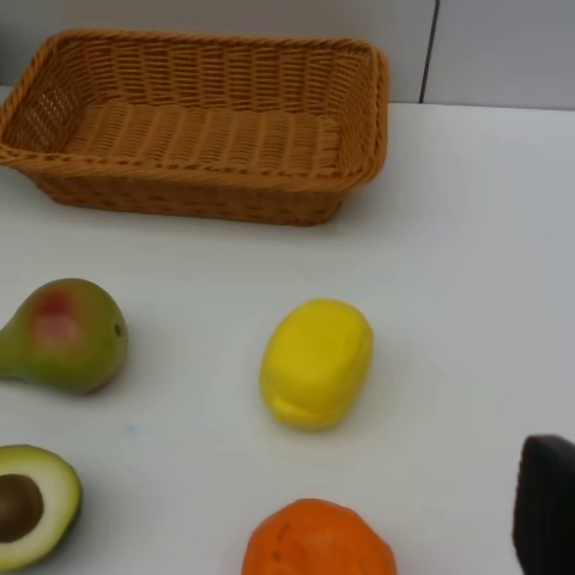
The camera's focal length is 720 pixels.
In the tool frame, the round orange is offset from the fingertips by 1.8 in right, 6.5 in down and 6.5 in forward.
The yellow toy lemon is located 11.4 in from the end effector's fingertips.
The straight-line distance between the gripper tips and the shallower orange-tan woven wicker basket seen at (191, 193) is 16.8 in.
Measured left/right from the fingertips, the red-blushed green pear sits 3.8 in left.
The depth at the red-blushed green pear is 16.8 in.
